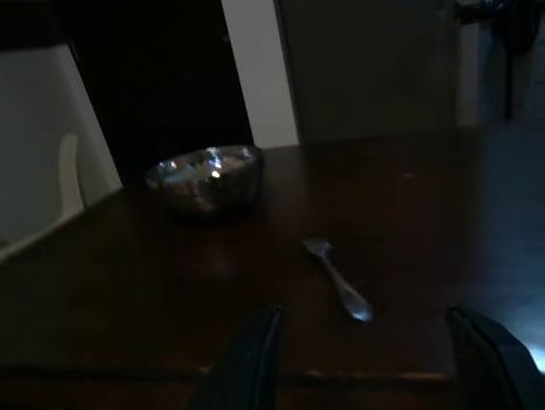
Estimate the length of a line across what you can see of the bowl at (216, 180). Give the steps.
Actual size ≈ 14.4 cm
Endpoints: (158, 195), (261, 169)
Apparent size = √((261 − 158)² + (195 − 169)²) = 106 px
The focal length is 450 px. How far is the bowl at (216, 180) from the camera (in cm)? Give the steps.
Depth = focal length × actual size ÷ apparent size = 450 × 14.4 ÷ 106 = 61.1 cm
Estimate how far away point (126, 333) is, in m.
0.40
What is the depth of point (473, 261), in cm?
41.2
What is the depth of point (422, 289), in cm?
38.9
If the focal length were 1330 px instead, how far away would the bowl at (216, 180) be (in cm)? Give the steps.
Depth = focal length × actual size ÷ apparent size = 1330 × 14.4 ÷ 106 = 180.7 cm
